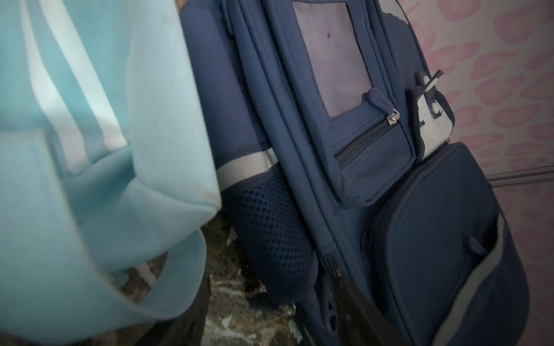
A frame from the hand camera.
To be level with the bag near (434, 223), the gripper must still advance 0.073 m.
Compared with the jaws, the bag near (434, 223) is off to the right.
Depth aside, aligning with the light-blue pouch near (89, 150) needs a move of 0.070 m to the left and 0.061 m up.
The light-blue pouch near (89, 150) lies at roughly 0.076 m from the camera.
